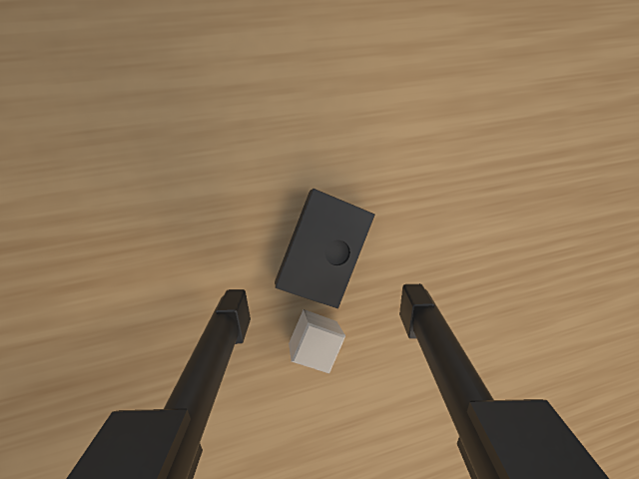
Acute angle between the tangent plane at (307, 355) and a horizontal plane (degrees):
0
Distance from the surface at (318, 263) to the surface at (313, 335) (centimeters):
4.0
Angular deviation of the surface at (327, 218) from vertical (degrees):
90
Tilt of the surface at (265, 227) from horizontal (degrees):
0
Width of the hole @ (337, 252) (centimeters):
1.5
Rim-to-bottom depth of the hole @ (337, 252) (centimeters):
0.4
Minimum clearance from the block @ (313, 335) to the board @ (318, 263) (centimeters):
1.1
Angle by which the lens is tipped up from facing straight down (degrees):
11
